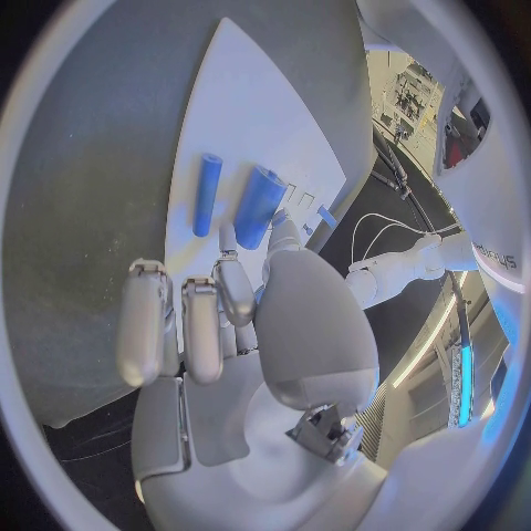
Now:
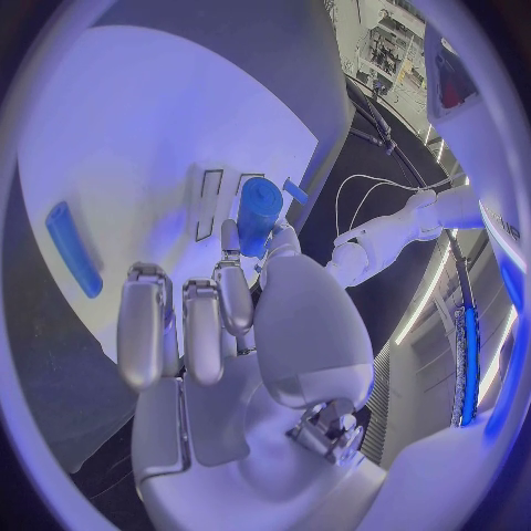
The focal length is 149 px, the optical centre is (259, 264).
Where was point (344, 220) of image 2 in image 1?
[357, 254]
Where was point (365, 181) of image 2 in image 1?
[380, 221]
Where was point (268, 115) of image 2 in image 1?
[321, 154]
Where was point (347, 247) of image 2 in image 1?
[360, 273]
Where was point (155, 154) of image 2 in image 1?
[265, 155]
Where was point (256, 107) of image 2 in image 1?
[317, 147]
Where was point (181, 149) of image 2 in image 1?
[277, 159]
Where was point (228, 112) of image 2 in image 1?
[303, 146]
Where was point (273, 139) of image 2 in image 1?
[320, 171]
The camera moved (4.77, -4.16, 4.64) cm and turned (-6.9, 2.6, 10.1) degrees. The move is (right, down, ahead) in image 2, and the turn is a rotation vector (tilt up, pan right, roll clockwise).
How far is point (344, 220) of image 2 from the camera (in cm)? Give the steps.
Same point in image 1: (357, 254)
Lens distortion: too large to triangulate
Estimated depth ≈ 61.7 cm
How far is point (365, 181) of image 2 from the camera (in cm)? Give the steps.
Same point in image 1: (380, 221)
Lens distortion: too large to triangulate
Estimated depth ≈ 53.0 cm
